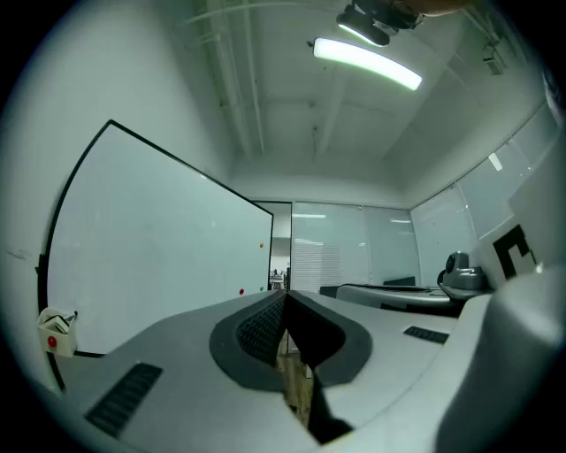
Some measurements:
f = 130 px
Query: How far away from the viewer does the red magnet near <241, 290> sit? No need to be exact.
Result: That's 0.7 meters.
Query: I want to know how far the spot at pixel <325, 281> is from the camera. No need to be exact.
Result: Close to 1.8 meters.
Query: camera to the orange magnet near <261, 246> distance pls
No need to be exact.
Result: The orange magnet near <261, 246> sits about 0.9 meters away.
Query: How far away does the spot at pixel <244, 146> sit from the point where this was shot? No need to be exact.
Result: 2.2 meters.
